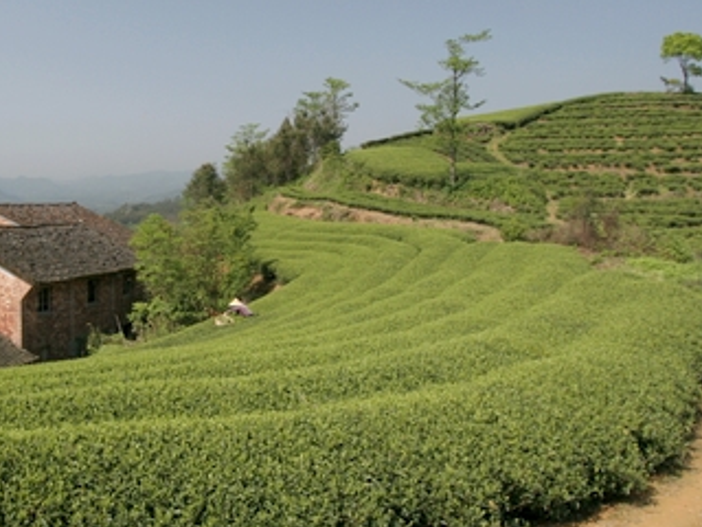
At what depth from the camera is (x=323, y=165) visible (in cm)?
5144

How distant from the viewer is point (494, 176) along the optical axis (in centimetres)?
4789

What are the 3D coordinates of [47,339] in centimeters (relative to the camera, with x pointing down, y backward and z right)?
(314, -2403, -1239)

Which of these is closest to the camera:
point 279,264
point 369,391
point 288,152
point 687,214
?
point 369,391

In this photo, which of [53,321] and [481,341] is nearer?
[481,341]

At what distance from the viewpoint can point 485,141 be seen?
6270cm

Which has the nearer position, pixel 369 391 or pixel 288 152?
pixel 369 391

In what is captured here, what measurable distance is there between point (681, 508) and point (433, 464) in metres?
4.05

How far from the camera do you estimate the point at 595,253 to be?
31300mm

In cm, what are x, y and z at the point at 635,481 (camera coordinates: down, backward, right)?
(274, -930, 346)

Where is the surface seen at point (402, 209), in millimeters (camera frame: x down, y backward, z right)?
(-3323, -39242, 2722)

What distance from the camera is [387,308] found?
18776 millimetres

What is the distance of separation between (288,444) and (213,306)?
18557 millimetres

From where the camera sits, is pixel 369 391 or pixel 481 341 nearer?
pixel 369 391

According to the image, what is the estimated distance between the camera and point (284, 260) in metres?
30.7

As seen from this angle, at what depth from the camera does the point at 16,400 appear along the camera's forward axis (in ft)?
28.4

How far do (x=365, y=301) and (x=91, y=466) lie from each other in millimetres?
14868

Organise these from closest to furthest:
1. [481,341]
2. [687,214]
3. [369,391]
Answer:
[369,391] < [481,341] < [687,214]

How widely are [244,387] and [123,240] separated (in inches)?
971

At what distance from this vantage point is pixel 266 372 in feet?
36.3

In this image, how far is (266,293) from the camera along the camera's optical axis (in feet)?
93.4

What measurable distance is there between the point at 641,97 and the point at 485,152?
2803 cm

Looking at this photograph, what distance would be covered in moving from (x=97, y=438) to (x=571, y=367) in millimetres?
7572
